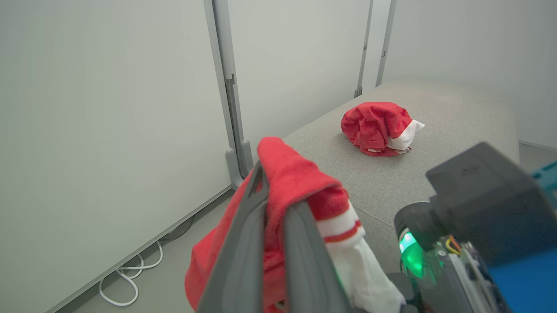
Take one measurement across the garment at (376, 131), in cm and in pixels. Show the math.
Real size ≈ 12.3 cm
Edges: (364, 153), (394, 103)
Size in the image = √((394 − 364)² + (153 − 103)²) = 58 px
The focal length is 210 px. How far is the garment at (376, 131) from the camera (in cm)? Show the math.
Depth = focal length × real size / size in the image = 210 × 12.3 / 58 = 44.5 cm
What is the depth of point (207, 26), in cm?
58.6
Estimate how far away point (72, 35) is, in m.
0.385
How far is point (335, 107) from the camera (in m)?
1.326
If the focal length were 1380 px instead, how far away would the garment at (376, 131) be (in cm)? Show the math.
Depth = focal length × real size / size in the image = 1380 × 12.3 / 58 = 292.7 cm
